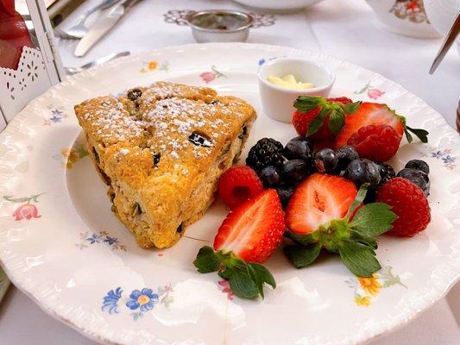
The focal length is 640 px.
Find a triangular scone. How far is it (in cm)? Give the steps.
Pixel: (163, 153)
Edges: (115, 213), (215, 92)
Apparent size = √((215 - 115)² + (213 - 92)²) = 157 px
Actual size ≈ 9.6 cm
Depth = focal length · actual size / apparent size = 640 · 9.6 / 157 = 39.1 cm
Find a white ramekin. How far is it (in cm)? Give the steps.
Pixel: (287, 97)
Edges: (261, 98), (329, 69)
Apparent size = √((329 - 261)² + (98 - 69)²) = 74 px
Actual size ≈ 5.5 cm
Depth = focal length · actual size / apparent size = 640 · 5.5 / 74 = 47.6 cm
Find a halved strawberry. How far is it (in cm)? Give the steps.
Pixel: (335, 223)
Edges: (287, 205), (376, 241)
Apparent size = √((376 - 287)² + (241 - 205)²) = 96 px
Actual size ≈ 5.4 cm
Depth = focal length · actual size / apparent size = 640 · 5.4 / 96 = 36.0 cm
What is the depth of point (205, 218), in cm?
40.1
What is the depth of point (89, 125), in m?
0.401
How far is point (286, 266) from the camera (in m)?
0.365
